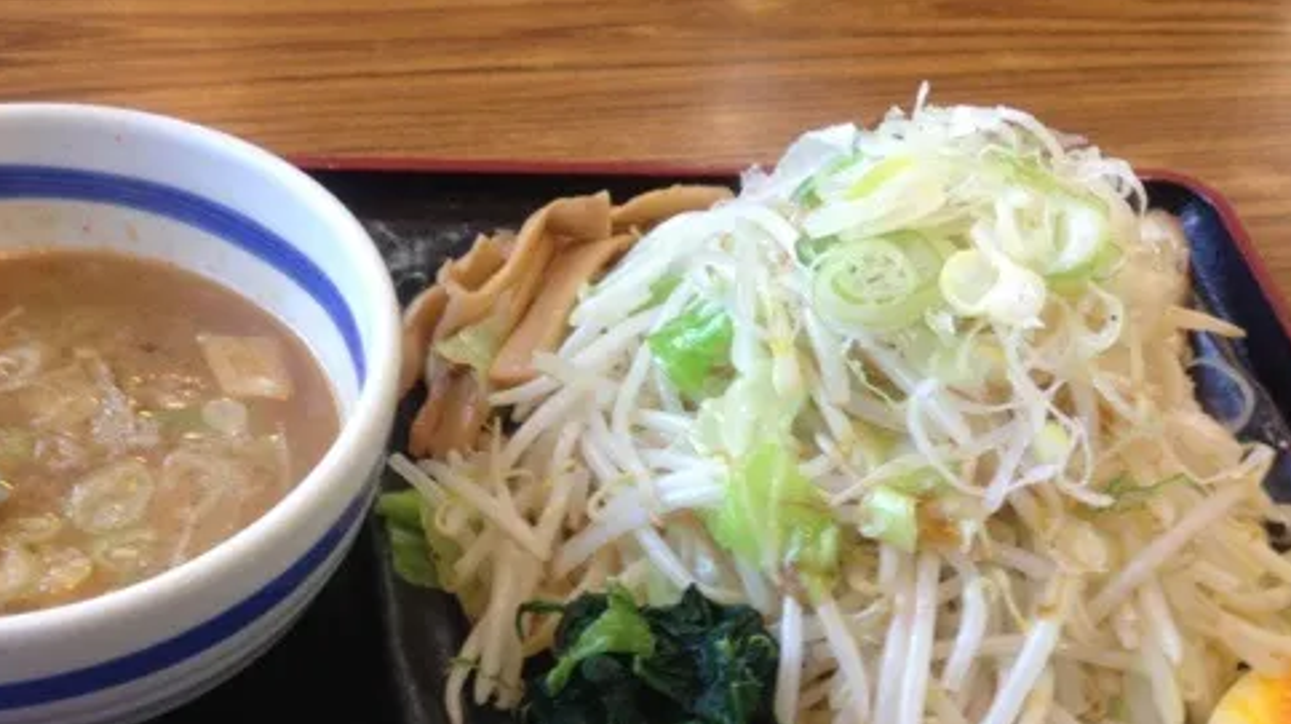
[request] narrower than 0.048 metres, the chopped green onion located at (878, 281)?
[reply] yes
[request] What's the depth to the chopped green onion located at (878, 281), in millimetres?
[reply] Roughly 495 millimetres.
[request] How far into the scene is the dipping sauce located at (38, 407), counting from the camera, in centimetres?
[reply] About 48.4 centimetres.
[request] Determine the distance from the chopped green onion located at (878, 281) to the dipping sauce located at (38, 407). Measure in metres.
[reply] About 0.180 metres, straight-line.
